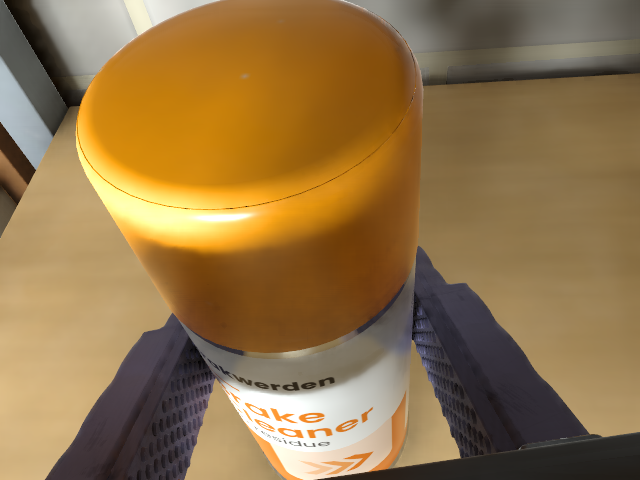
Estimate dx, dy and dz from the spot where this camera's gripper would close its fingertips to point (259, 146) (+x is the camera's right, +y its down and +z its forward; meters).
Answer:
(-0.005, -0.034, -0.123)

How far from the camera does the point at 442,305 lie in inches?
5.72

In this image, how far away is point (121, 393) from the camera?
12.7 centimetres

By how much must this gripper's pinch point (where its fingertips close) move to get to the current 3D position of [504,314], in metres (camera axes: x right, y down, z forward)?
(0.103, 0.021, 0.081)

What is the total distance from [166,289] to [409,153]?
0.053 meters

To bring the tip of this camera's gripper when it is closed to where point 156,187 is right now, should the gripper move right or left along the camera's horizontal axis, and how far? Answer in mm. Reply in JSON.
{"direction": "left", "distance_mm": 21}

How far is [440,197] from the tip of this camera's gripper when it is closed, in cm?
16.6

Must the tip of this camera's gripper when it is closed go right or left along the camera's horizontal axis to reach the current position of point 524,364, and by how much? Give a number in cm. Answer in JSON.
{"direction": "right", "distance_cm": 4.7}

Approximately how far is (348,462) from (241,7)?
0.144 meters

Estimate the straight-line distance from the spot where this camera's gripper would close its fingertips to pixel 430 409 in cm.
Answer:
10.2

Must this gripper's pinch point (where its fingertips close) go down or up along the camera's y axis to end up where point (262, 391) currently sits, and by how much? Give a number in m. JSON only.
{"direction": "down", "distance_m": 0.018}

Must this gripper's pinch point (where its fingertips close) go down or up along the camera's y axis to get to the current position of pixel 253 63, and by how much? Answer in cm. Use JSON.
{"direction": "up", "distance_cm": 5.1}

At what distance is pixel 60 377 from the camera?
296 mm

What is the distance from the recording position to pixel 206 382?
0.165m

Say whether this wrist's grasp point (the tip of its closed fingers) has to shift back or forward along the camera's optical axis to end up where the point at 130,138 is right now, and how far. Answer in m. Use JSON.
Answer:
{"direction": "back", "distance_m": 0.118}

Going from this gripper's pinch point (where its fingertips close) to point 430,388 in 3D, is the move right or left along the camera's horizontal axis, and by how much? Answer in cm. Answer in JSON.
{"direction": "right", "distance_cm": 5.9}

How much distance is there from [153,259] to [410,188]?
48mm

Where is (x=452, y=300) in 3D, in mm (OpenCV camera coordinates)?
(36, 17, 148)

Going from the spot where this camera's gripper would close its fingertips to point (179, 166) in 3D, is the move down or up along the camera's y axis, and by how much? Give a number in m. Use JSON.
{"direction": "up", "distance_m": 0.030}

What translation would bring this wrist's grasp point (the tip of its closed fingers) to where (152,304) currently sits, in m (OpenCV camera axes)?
(-0.095, 0.019, 0.111)
